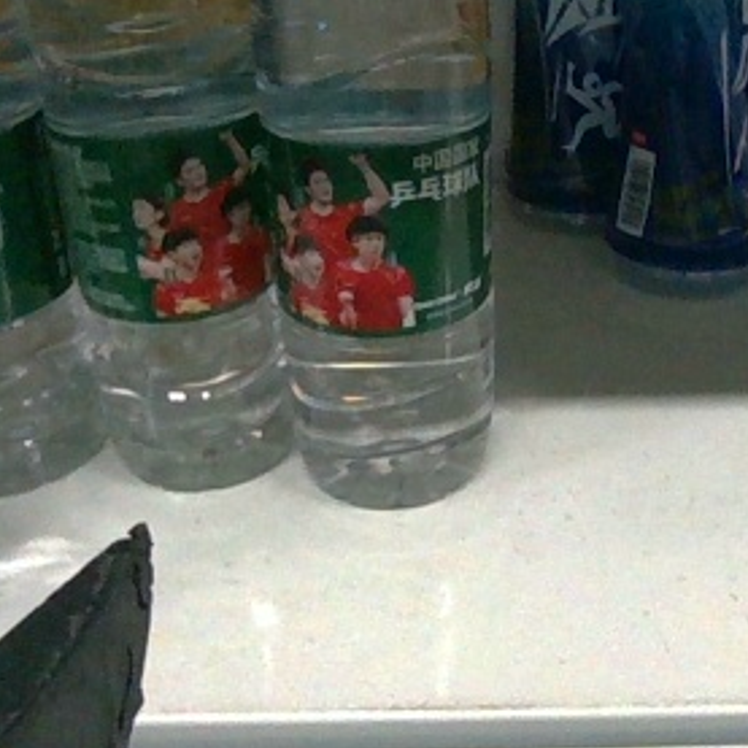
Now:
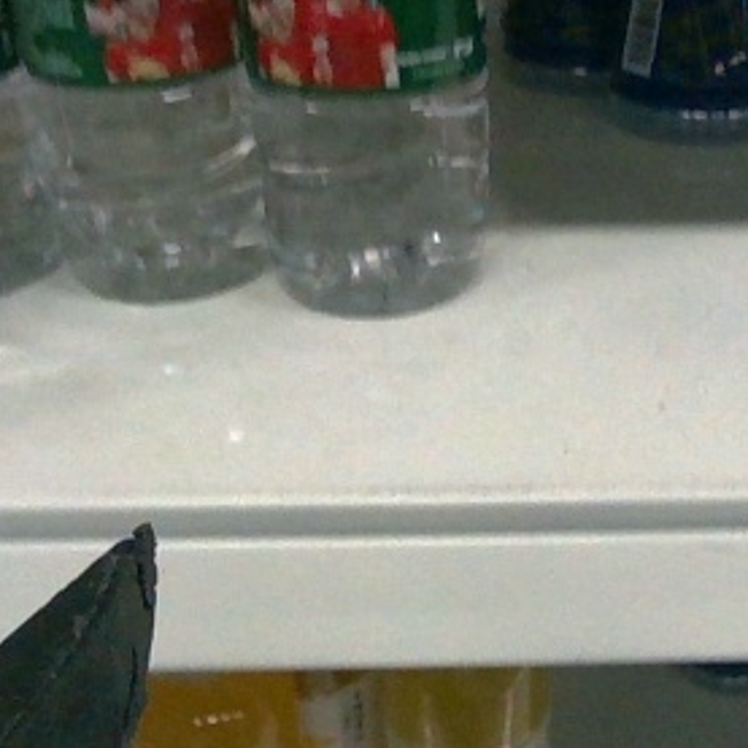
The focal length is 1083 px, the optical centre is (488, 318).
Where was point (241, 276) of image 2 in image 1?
[271, 462]
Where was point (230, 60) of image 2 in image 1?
[263, 286]
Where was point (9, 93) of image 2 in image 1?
[65, 312]
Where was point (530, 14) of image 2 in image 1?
[531, 162]
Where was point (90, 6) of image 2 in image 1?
[141, 257]
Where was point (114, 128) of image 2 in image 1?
[161, 352]
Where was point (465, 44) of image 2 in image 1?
[474, 283]
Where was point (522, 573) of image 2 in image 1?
out of view
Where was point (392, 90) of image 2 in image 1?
[409, 330]
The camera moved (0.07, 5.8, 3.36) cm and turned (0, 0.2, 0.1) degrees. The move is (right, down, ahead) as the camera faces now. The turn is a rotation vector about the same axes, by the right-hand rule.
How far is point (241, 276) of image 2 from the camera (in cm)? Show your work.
Same point in image 1: (271, 462)
Lens distortion: small
Without the rotation = (271, 462) rotated by (0, -0.2, -0.1) degrees = (267, 462)
Shift in y = 462 - 276 = 186 px
Pixels from centre = 462 - 318 = 144 px
Depth = (focal length · move down - pixels from centre · move ahead) / shift = (1083 · 5.8 - 144 · 3.36) / 186 = (6281.4 - 483.84) / 186 = 5797.56 / 186 = 31.2 cm
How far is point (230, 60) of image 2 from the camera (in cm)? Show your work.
Same point in image 1: (263, 286)
Lens distortion: small
Without the rotation = (263, 286) rotated by (0, -0.2, -0.1) degrees = (259, 286)
Shift in y = 286 - 60 = 226 px
Pixels from centre = 286 - 318 = -32 px
Depth = (focal length · move down - pixels from centre · move ahead) / shift = (1083 · 5.8 - (-32) · 3.36) / 226 = (6281.4 - (-107.52)) / 226 = 6388.92 / 226 = 28.3 cm
